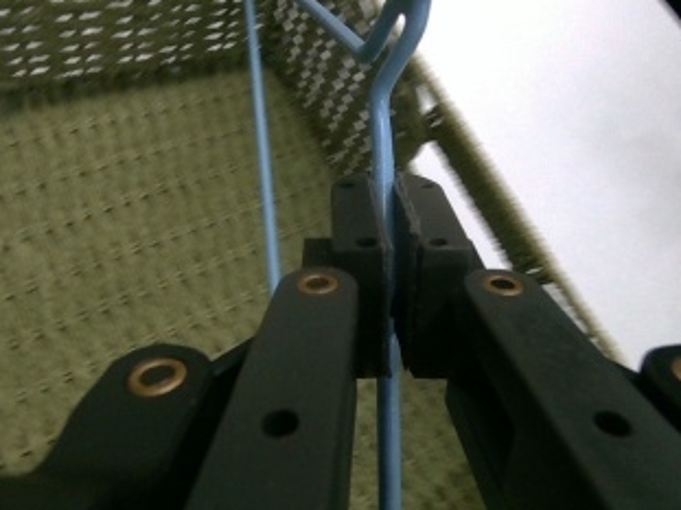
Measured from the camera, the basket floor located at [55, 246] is 243 mm away.
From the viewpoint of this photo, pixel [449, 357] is 92 mm away.
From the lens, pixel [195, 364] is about 66 mm away.
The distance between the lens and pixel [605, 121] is 476 mm.
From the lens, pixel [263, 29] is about 323 mm away.
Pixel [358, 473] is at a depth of 247 mm.
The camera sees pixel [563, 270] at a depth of 367 mm.
